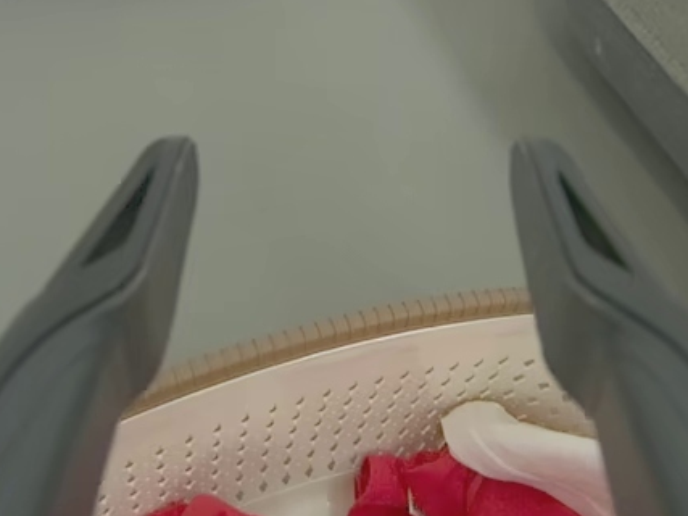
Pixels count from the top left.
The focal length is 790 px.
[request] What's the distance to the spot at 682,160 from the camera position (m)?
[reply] 0.542 m.
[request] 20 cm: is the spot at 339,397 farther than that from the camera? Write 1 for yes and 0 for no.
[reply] 1
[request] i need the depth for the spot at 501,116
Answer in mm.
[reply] 585 mm.
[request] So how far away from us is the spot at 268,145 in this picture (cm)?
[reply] 53.4 cm.
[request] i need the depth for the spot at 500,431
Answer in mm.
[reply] 357 mm.
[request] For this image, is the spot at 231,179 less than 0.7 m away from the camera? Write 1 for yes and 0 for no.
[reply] 1
